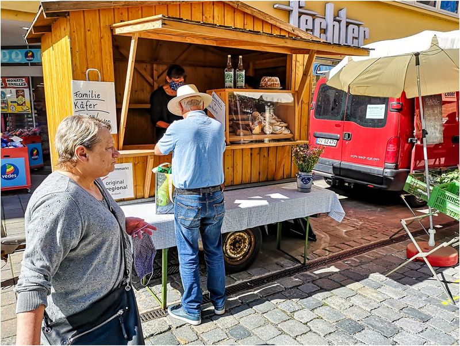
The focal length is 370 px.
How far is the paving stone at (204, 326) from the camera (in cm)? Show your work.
Edge pixels: (193, 330), (215, 321)
Actual span ≈ 21.5 cm
Apparent span = √((215 - 193)² + (330 - 321)²) = 24 px
Depth = focal length × actual span / apparent span = 370 × 21.5 / 24 = 331.5 cm
